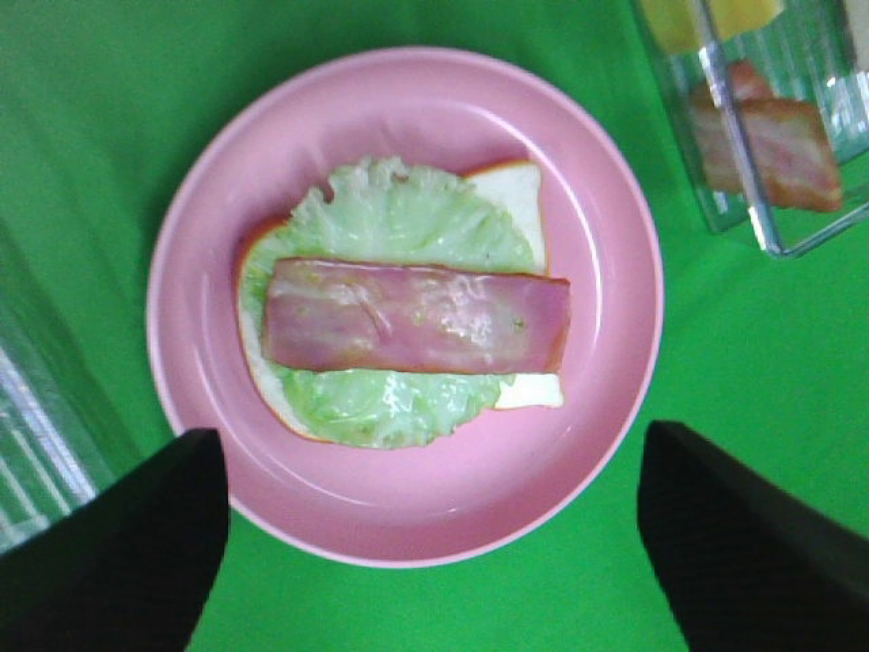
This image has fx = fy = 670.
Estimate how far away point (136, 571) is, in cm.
8.6
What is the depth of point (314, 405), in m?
0.268
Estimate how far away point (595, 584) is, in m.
0.347
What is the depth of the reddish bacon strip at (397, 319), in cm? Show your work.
Physical size ≈ 12.4 cm
Edge pixels: (265, 311), (566, 330)
Size in the image = √((566 − 265)² + (330 − 311)²) = 302 px
Depth = focal length × physical size / size in the image = 670 × 12.4 / 302 = 27.5 cm
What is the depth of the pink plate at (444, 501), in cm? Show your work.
Physical size ≈ 21.0 cm
Edge pixels: (254, 105), (563, 506)
Size in the image = √((563 − 254)² + (506 − 105)²) = 506 px
Depth = focal length × physical size / size in the image = 670 × 21.0 / 506 = 27.8 cm
